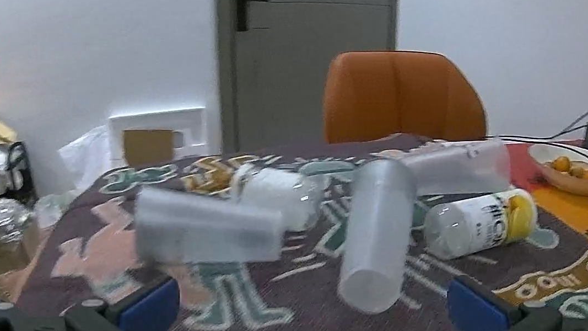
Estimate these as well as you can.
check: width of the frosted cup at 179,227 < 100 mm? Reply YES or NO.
YES
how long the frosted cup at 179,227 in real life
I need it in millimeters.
Best guess, 150 mm.
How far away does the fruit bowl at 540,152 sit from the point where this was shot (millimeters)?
About 703 mm.
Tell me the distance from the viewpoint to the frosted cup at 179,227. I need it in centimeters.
Somewhere near 39 cm.
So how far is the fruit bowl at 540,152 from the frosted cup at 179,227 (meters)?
The distance is about 0.66 m.
